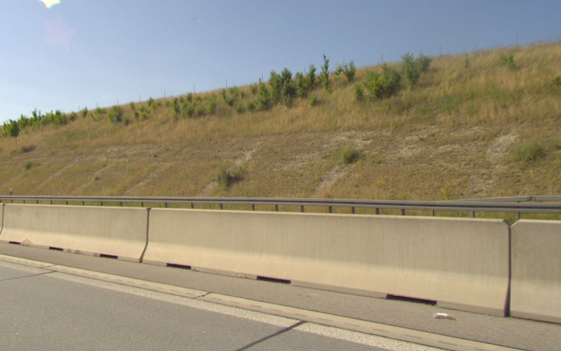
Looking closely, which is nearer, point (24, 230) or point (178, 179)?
point (24, 230)

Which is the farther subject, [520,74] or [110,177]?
[110,177]

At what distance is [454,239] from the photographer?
591 centimetres

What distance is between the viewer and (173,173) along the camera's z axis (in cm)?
3800

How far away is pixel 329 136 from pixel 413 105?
5938 millimetres

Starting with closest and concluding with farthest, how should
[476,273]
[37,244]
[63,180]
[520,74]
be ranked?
[476,273] → [37,244] → [520,74] → [63,180]

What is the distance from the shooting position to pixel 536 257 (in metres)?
5.49

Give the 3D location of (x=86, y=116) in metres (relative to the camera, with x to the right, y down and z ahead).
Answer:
(-29.27, -8.74, 69.14)

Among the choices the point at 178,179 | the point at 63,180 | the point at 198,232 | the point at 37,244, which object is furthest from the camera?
the point at 63,180

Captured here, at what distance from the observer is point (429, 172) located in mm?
26246

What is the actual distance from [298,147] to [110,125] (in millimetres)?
34400

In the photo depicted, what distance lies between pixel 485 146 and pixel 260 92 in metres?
26.9

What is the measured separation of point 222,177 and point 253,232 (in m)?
25.3

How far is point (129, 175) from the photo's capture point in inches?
1609

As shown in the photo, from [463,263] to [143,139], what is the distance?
4694cm

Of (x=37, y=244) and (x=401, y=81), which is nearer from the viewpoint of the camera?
(x=37, y=244)

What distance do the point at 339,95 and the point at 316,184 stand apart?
44.9ft

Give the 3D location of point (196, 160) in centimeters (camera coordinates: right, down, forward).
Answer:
(-695, -123, 3890)

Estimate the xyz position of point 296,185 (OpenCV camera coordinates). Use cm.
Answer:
(91, 60, 2929)

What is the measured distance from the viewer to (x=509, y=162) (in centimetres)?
2488

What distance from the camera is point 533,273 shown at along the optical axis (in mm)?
5461

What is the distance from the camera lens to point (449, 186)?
24452mm

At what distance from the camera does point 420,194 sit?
2470 centimetres
